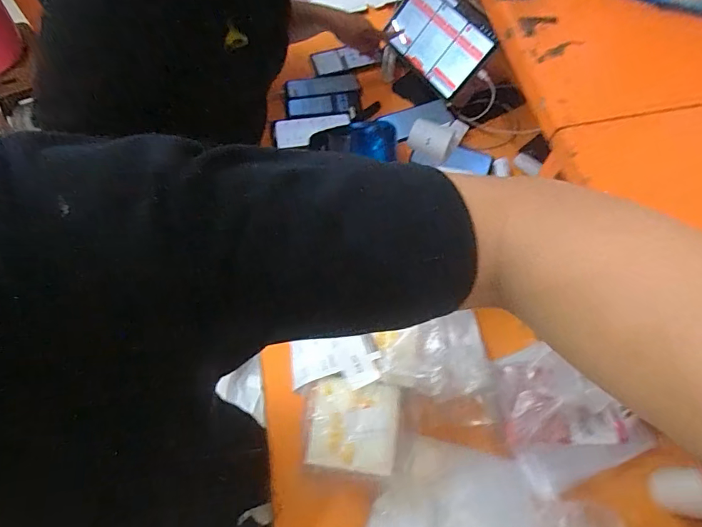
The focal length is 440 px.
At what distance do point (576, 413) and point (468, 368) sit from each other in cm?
15.9

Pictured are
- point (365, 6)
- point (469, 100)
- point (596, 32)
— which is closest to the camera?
point (596, 32)

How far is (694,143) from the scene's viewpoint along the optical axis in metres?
0.46

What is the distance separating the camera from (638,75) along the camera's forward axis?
1.576 ft

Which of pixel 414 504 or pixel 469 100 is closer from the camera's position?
pixel 414 504

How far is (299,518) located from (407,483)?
16.4cm

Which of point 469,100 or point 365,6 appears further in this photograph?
point 365,6

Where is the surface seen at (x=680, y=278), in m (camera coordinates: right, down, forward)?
(0.115, 0.005, 0.153)

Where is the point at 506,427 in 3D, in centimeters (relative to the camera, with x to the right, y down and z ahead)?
(22.6, 23.9, 64.0)

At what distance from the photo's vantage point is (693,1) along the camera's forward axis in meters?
0.51

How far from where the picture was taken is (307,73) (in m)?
1.04

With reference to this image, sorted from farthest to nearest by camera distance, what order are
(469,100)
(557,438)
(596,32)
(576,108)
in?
1. (469,100)
2. (557,438)
3. (596,32)
4. (576,108)

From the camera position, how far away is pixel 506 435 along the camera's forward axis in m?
0.64

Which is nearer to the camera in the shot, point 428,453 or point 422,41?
point 428,453

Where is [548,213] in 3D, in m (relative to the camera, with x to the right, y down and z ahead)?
(0.091, -0.023, 0.201)

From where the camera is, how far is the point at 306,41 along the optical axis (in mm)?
932

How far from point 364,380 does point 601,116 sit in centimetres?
40.7

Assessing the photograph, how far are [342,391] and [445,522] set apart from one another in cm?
26.0

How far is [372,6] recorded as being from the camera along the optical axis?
1.08 metres

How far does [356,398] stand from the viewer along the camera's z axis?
1.855 ft

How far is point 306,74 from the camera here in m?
1.04

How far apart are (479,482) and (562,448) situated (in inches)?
5.19

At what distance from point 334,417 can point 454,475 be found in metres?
0.23
